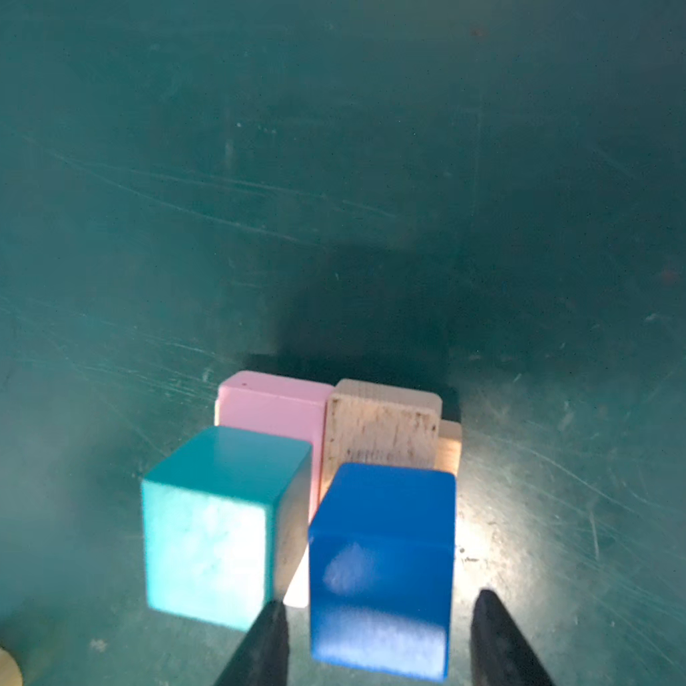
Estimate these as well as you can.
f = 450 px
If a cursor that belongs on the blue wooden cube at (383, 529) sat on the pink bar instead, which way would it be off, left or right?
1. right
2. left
2
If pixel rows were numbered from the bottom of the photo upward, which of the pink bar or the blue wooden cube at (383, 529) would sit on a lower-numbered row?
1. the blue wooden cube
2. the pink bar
1
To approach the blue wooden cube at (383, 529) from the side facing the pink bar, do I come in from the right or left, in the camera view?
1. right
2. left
2
